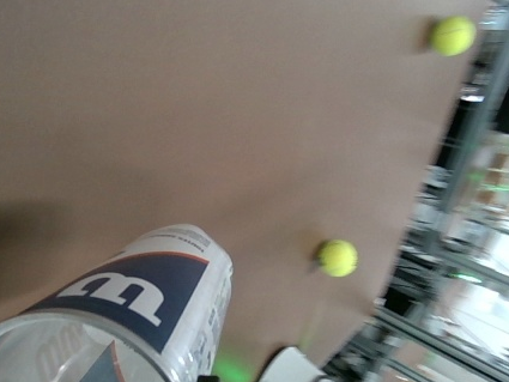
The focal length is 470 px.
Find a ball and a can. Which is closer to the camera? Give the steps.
Ball: at (452, 36), depth ≈ 85.5 cm
Can: at (79, 365), depth ≈ 20.3 cm
Compare the depths: 20.3 < 85.5
Closer: can
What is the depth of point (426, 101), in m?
1.050
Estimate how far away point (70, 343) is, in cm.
20.1
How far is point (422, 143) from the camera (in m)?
1.158
